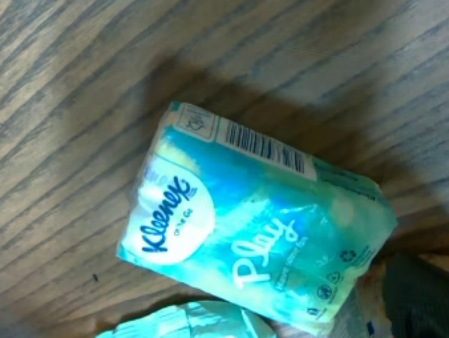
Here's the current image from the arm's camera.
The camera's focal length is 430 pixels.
What's the along-axis gap between the gripper tips and the mint-green crinkled plastic packet at (258,224)? Tell me briefly. -> 0.031 m from the fingertips.
Tell me the sideways distance I'd have to cover to line up with the mint-green crinkled plastic packet at (258,224). Tell me briefly. -> 0.023 m to the right, approximately.
